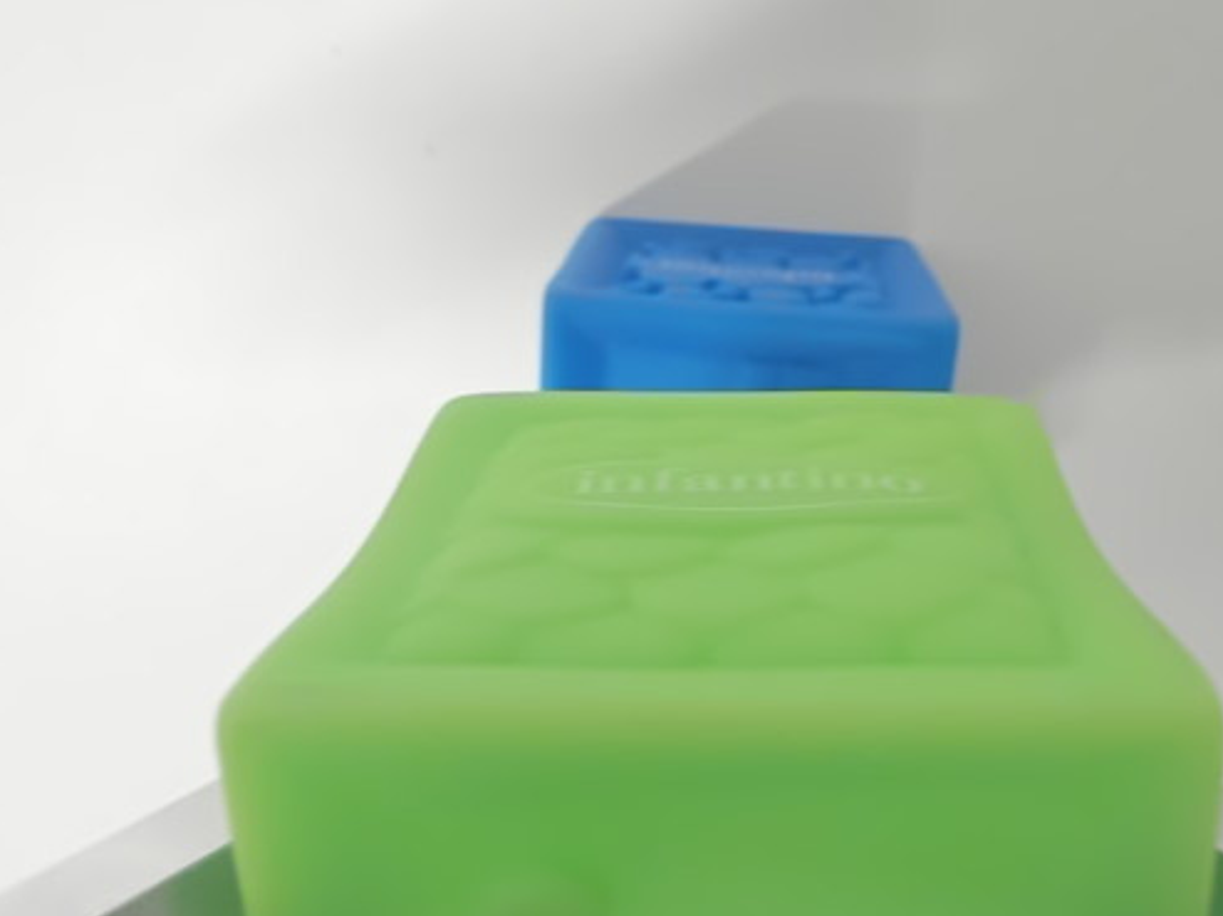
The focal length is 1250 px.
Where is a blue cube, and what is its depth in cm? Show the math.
Position in the image: (657, 305)
Opposite edges: (544, 301), (953, 314)
Apparent size = sqrt((953 - 544)^2 + (314 - 301)^2) = 409 px
True size: about 5.2 cm
Depth = focal length * true size / apparent size = 1250 * 5.2 / 409 = 15.9 cm
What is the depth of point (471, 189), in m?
0.204
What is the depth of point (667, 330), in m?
0.159
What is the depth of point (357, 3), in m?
0.195
